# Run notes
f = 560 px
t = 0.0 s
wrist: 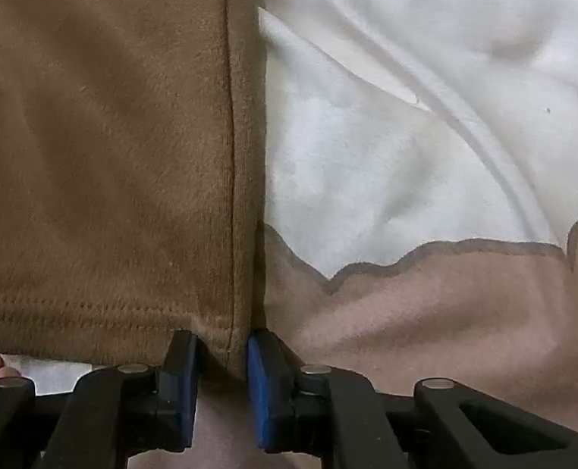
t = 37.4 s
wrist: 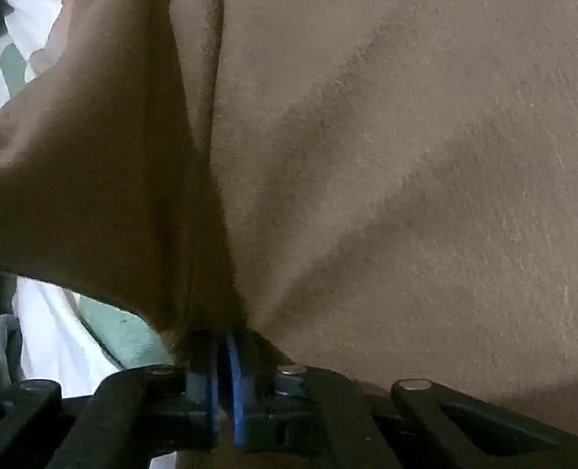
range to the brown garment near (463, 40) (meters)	0.13
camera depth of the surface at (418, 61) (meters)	0.13
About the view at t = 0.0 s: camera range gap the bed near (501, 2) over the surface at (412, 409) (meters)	0.06
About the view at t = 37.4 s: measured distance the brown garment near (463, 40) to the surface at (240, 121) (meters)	0.07
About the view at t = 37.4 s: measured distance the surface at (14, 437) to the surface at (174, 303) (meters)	0.09
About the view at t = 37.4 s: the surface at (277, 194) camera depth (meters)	0.15
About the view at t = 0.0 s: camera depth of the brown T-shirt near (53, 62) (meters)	0.16
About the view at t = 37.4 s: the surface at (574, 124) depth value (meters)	0.11
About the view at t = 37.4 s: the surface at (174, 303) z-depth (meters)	0.16
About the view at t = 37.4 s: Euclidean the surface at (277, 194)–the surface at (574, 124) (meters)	0.08
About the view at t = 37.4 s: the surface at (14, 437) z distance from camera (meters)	0.07
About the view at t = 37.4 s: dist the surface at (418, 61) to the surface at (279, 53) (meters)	0.04
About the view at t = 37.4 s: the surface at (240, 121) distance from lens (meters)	0.16
